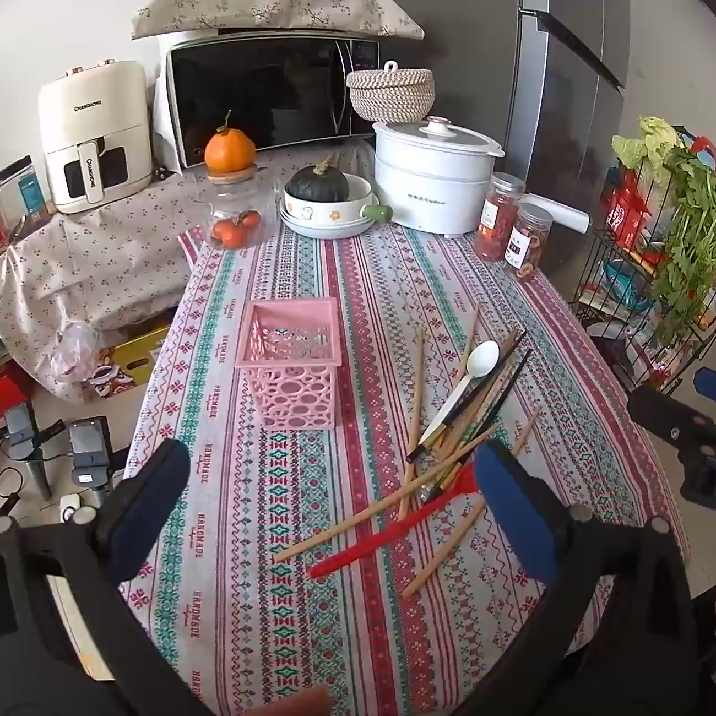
Were the photo printed and hung upside down on a wall, which of the white cooker or the red spoon seen at <466, 486> would be seen nearer the ceiling? The red spoon
If the gripper is at the image centre, which way, left or right, must it move in the image to get away from the red spoon seen at <466, 486>? Left
Is the dark squash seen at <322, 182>'s pixel column index in the image higher than the red spoon seen at <466, 486>'s? No
From the camera's view, is it untrue that the dark squash is not to the right of the white cooker? No
Where should a robot be, right or left of the white spoon seen at <484, 356>, to push it away from the side edge of the picture it's nearest? Right
If the dark squash were put where the red spoon seen at <466, 486> is and the red spoon seen at <466, 486> where the dark squash is, would the red spoon seen at <466, 486> be moving toward the camera? No
